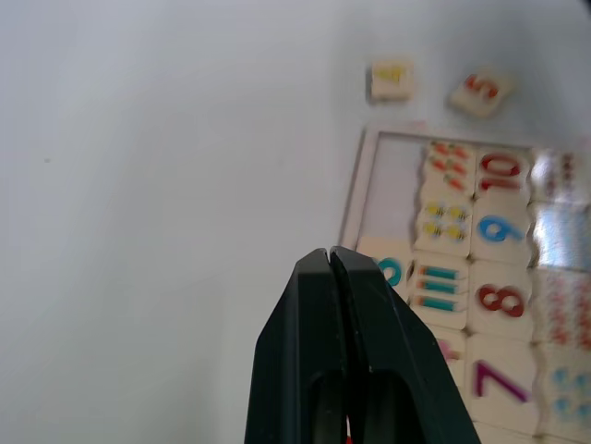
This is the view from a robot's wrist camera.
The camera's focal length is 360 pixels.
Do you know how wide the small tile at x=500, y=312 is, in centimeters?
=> 2.7
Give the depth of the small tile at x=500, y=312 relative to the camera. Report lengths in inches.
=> 6.5
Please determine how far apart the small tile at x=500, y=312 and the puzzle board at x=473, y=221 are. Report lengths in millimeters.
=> 47
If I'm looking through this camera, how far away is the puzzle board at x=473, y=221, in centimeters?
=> 18.7
